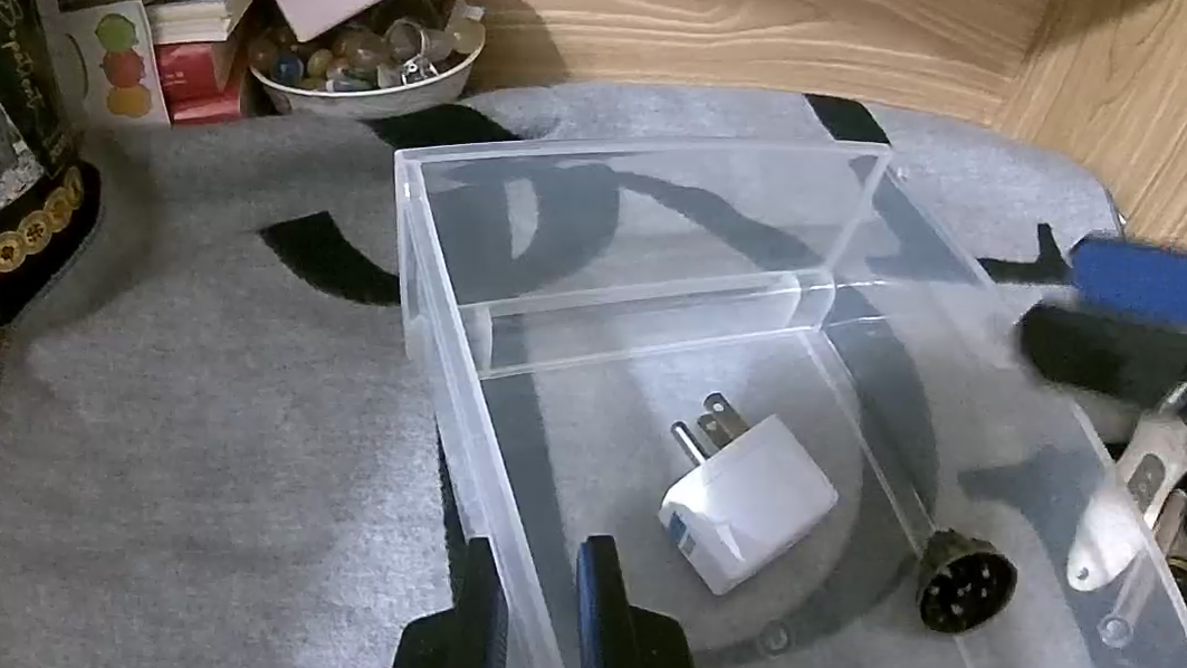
Prompt: If I tell a helper to swap the white plug adapter with the round black connector, in which direction would they carry the white plug adapter across the image, right or left?
Response: right

Prompt: Someone faces the lens and wants the round black connector. Starting from the white plug adapter, which way should they reach, their right or left?
Response: left

